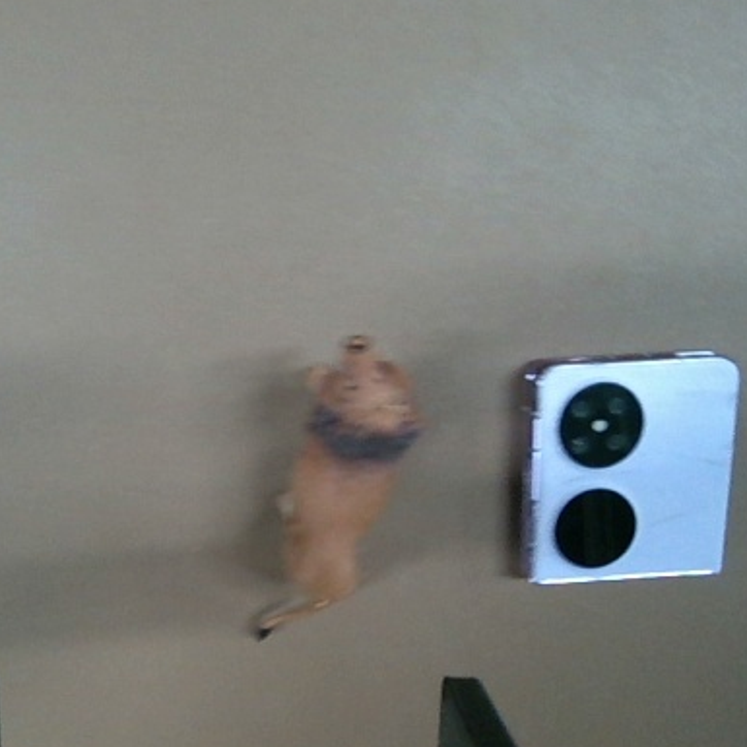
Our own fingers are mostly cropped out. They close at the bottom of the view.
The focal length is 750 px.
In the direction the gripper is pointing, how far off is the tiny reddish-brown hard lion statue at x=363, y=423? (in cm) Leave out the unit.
5
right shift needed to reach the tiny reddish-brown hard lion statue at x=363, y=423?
yes
